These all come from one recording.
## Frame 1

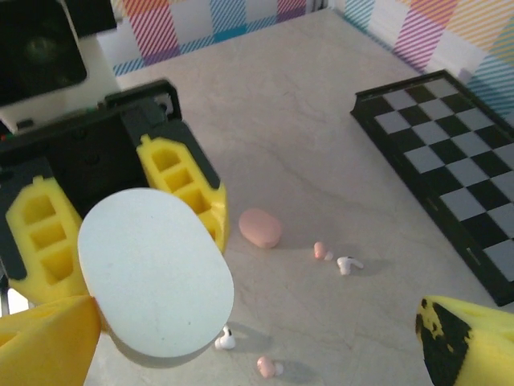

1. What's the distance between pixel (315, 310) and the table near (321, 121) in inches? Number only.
12.6
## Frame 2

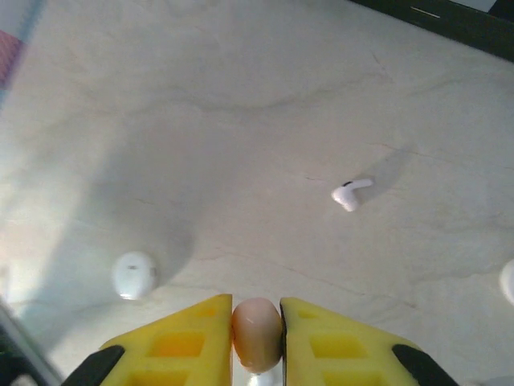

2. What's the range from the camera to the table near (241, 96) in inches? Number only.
12.4
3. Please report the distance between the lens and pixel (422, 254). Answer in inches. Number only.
9.2
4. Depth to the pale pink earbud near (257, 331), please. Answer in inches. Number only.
3.1
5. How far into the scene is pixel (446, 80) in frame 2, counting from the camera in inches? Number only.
9.6
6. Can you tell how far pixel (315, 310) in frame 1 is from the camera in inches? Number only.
14.6
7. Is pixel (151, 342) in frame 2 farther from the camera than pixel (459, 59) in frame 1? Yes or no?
No
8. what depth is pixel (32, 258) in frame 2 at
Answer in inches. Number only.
16.3
